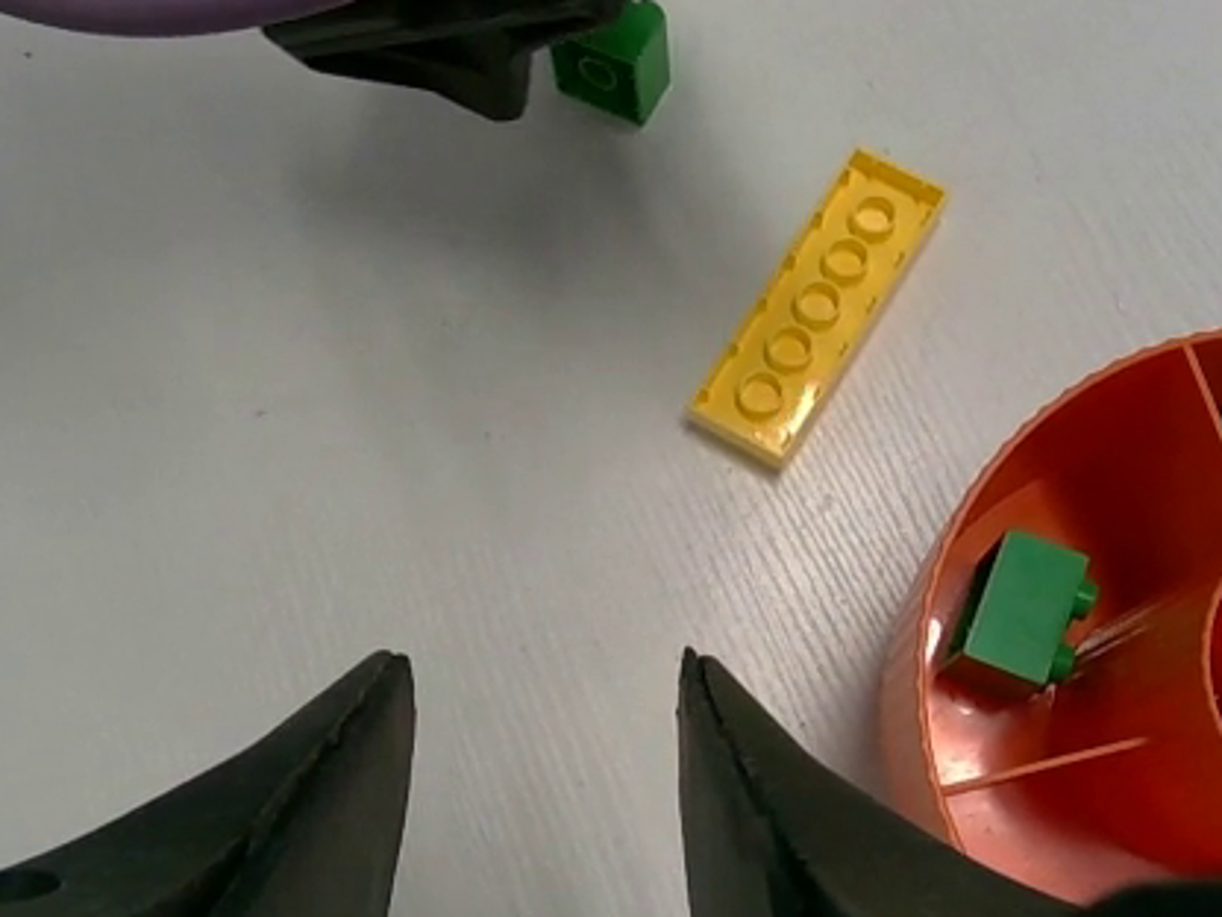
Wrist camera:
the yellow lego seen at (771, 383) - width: 3.2cm.
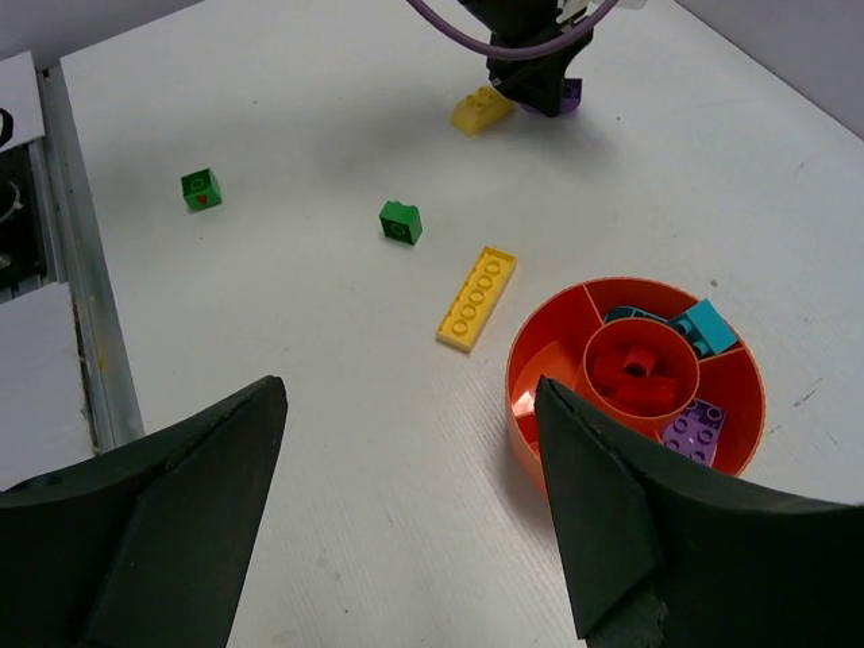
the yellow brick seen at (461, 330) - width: 3.2cm.
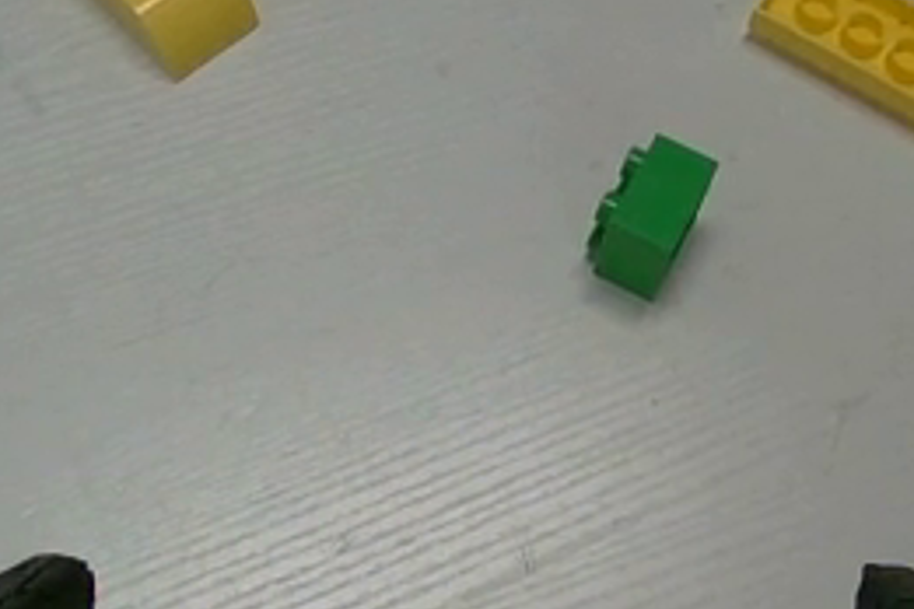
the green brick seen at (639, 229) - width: 2.5cm.
